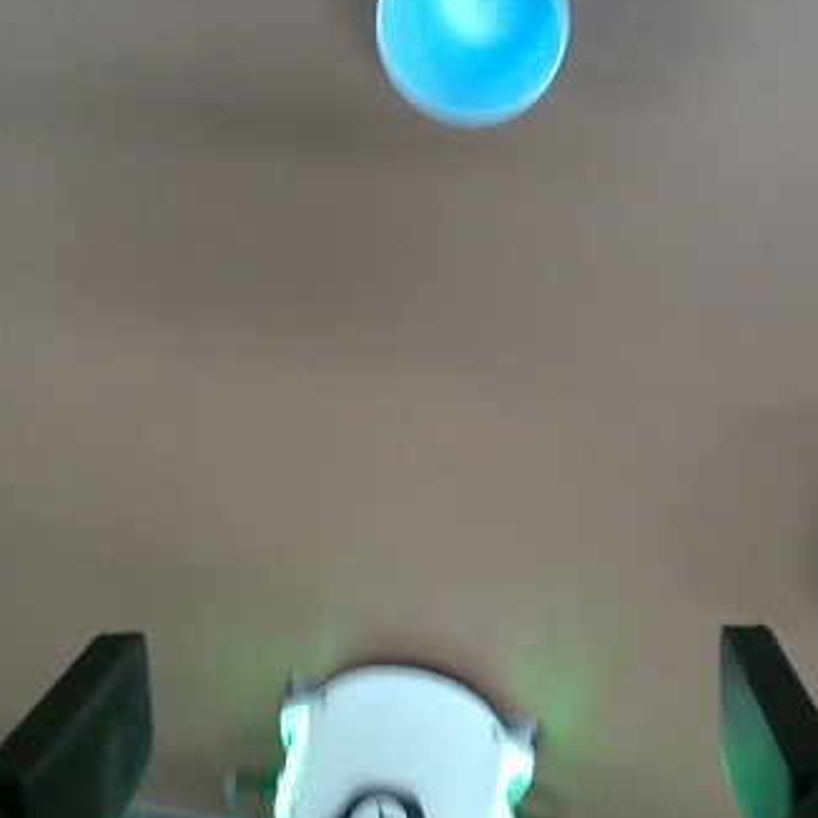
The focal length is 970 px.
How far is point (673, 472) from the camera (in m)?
0.583
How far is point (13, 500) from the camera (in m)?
0.664
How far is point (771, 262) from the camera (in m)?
0.509
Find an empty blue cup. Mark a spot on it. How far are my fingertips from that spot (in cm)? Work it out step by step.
Where the fingertips would meet: pixel (439, 641), depth ≈ 16.4 cm
Empty blue cup: pixel (475, 21), depth ≈ 44.9 cm
Forward = object depth - fingertip depth = 44.9 - 16.4 = 28.5 cm
Right of the fingertips ≈ -0.2 cm
Down from the fingertips ≈ -18.3 cm
Straight-line distance = √(forward² + right² + down²) = √(28.5² + (-0.2)² + (-18.3)²) = 33.9 cm
